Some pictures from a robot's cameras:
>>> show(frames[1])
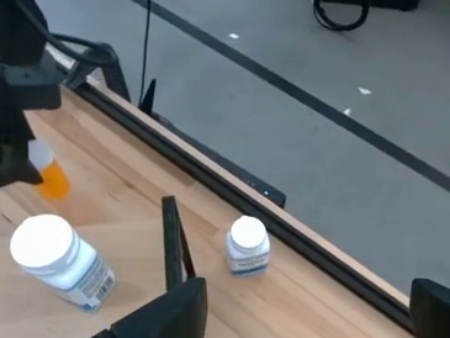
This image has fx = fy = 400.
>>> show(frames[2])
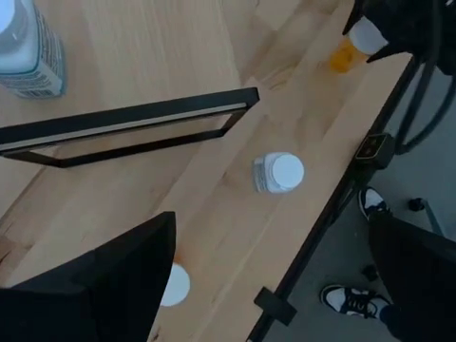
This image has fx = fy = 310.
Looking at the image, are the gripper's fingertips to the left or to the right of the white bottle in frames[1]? Right.
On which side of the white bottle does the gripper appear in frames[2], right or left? Right.
